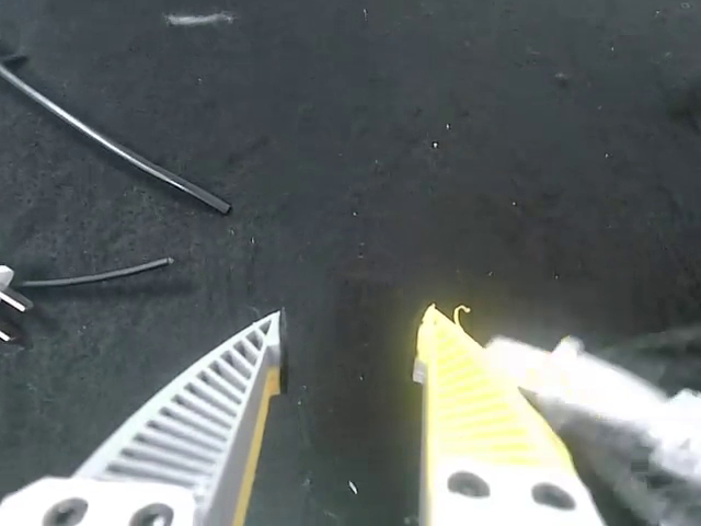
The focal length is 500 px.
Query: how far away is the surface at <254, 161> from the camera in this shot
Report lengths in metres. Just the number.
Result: 0.223
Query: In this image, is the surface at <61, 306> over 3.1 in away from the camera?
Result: yes
